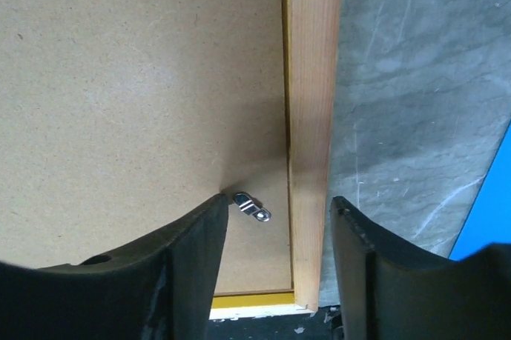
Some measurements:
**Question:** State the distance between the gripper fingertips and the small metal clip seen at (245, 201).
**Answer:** 0.8 in

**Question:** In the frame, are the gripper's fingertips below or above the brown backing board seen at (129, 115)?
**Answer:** below

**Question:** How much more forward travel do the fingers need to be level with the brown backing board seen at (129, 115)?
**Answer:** 0.6 in

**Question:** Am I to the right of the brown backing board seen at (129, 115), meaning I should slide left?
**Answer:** yes

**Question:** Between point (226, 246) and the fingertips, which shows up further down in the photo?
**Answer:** point (226, 246)

